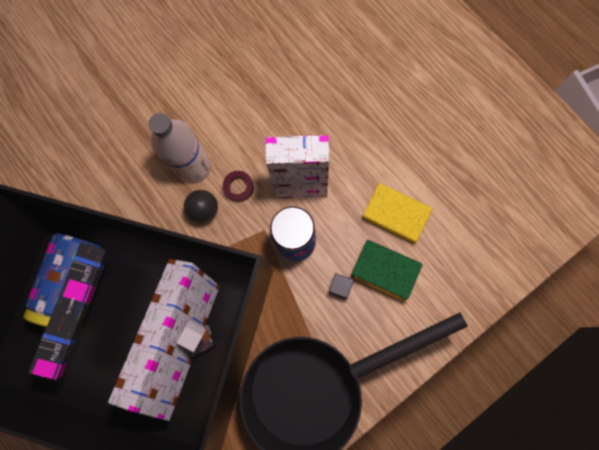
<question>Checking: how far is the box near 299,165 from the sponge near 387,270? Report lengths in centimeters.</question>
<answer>22.8 centimeters</answer>
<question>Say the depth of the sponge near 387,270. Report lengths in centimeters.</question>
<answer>76.4 centimeters</answer>
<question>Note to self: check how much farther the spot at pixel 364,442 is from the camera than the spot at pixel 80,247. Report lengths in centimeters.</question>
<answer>64.6 centimeters</answer>
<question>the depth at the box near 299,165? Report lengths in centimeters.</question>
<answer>66.7 centimeters</answer>
